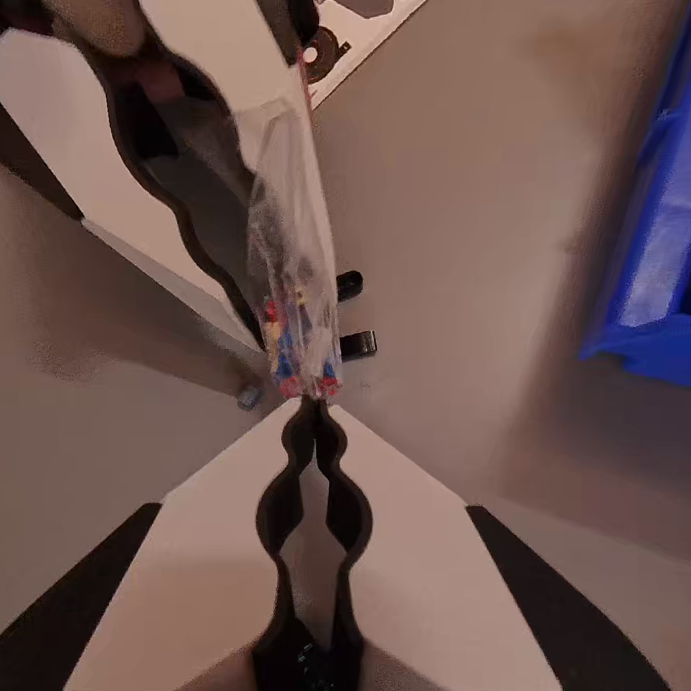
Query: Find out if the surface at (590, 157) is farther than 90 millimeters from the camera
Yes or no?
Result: Yes.
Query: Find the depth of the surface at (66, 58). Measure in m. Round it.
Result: 0.14 meters or so.
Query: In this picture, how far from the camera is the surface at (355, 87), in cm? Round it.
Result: Its depth is about 24 centimeters.
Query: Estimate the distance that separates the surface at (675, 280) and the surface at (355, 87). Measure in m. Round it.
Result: My estimate is 0.15 meters.
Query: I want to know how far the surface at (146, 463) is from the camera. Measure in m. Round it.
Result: Looks like 0.22 meters.
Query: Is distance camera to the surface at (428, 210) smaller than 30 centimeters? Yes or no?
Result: Yes.
